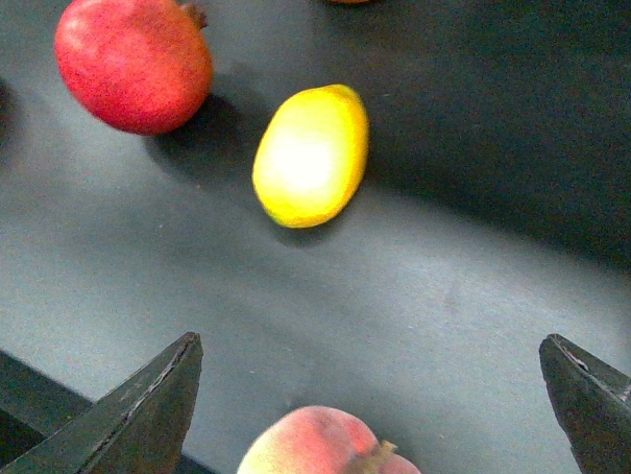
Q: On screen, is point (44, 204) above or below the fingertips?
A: above
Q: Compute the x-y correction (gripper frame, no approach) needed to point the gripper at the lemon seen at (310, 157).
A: left by 2.0 centimeters, then up by 1.0 centimeters
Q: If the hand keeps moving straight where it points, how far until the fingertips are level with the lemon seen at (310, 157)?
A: 12.3 centimeters
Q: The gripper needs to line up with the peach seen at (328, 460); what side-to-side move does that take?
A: left by 1.0 centimeters
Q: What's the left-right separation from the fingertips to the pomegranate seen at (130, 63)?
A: left by 11.2 centimeters
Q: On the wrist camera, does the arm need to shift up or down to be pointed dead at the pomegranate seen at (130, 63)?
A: up
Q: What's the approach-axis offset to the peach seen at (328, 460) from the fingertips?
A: 1.9 centimeters
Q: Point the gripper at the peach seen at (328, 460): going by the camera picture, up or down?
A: down
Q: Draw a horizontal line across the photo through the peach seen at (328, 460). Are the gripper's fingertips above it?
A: yes
